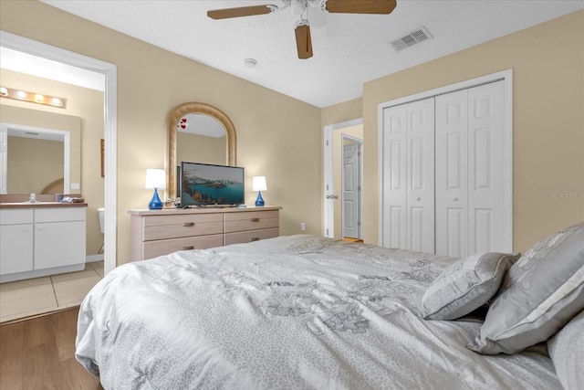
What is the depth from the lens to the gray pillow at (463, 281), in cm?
79.7
